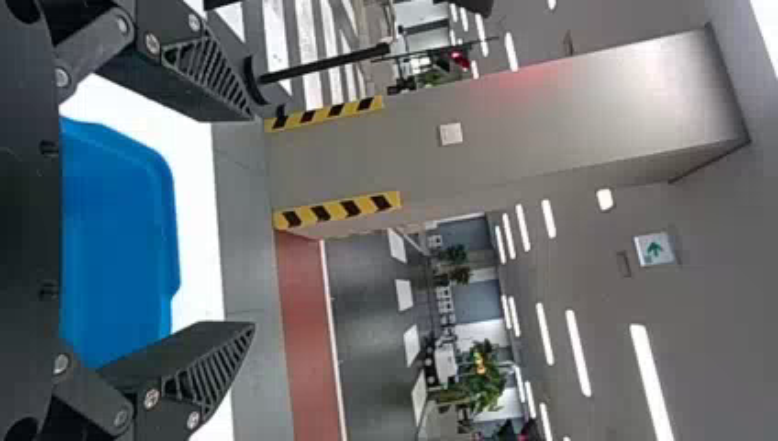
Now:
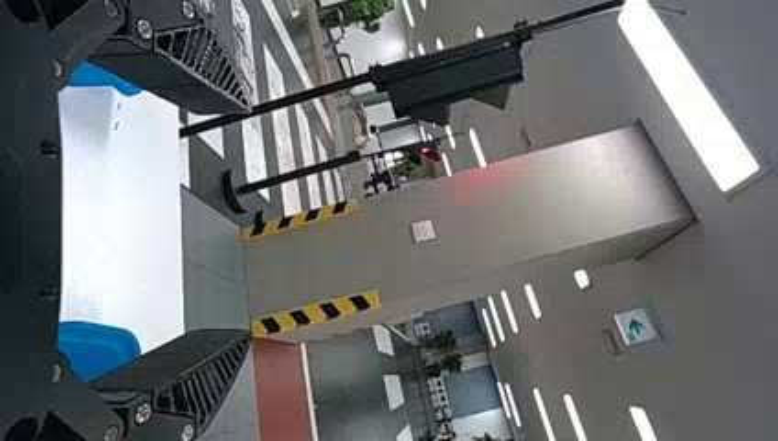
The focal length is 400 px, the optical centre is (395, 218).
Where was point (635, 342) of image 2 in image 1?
[651, 264]
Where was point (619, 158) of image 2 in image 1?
[675, 66]
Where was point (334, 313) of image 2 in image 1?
[355, 211]
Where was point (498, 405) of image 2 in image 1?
[500, 315]
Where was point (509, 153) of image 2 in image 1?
[549, 57]
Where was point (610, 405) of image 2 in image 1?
[611, 320]
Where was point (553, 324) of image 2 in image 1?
[567, 244]
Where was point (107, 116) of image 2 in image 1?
out of view
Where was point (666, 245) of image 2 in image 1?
[707, 168]
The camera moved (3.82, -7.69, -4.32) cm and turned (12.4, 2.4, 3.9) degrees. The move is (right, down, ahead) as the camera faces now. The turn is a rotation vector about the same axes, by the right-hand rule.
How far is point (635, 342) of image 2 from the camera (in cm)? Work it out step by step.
Same point in image 1: (651, 264)
Lens distortion: small
Corrected for the turn = (651, 264) rotated by (-12.4, -2.4, -3.9) degrees = (644, 335)
Disparity in x = 644 - 635 = 9 px, too small to triangulate
Depth by eye ≈ 290.9 cm
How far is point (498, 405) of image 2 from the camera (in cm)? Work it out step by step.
Same point in image 1: (500, 315)
Lens distortion: small
Corrected for the turn = (500, 315) rotated by (-12.4, -2.4, -3.9) degrees = (500, 404)
Disparity in x = 500 - 498 = 2 px, too small to triangulate
Depth by eye ≈ 1000.1 cm
